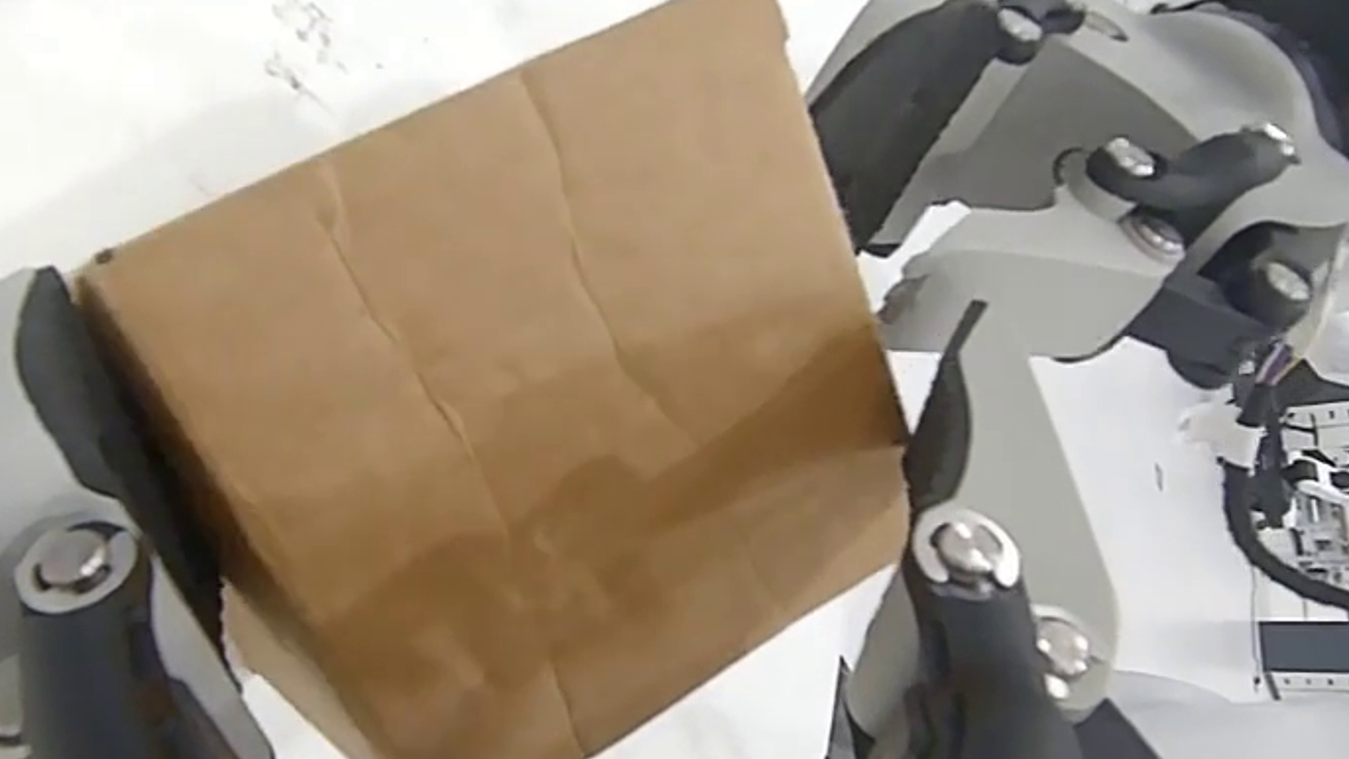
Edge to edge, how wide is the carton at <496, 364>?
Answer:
About 3.3 inches.
